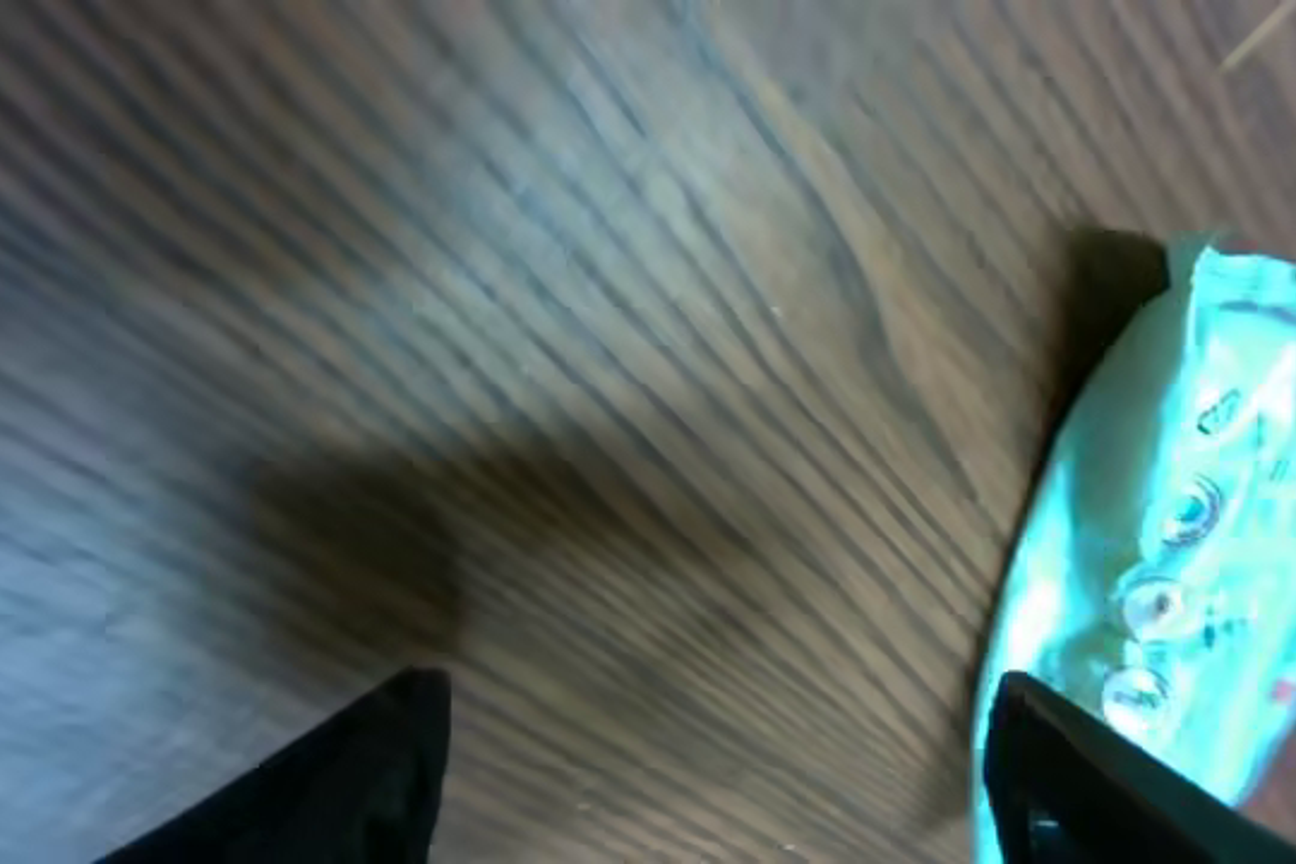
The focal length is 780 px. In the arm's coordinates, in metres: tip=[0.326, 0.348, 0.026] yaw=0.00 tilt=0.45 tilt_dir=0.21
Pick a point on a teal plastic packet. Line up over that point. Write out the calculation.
Teal plastic packet: pixel (1213, 495)
Going straight down, the gripper lands at: (636, 605)
Offset right in the picture ≈ 0.090 m
Offset up in the picture ≈ 0.013 m
Picture right, in the arm's axes = (cos(yaw), sin(yaw)) = (cos(0.00), sin(0.00)) = (1.000, 0.000)
Picture up, in the arm's axes = (-sin(yaw), cos(yaw)) = (0.000, 1.000)
Move = offset right × picture right + offset up × picture up = 0.090 × (1.000, 0.000) + 0.013 × (0.000, 1.000) = (0.090, 0.013) m
Goal = tip + move = (0.326, 0.348) + (0.090, 0.013) = (0.416, 0.361) m
Length of the move = √(0.090² + 0.013²) = 0.091 m
Lined up to begin with (within 0.02 m)? 0.091 ≥ 0.02, so no
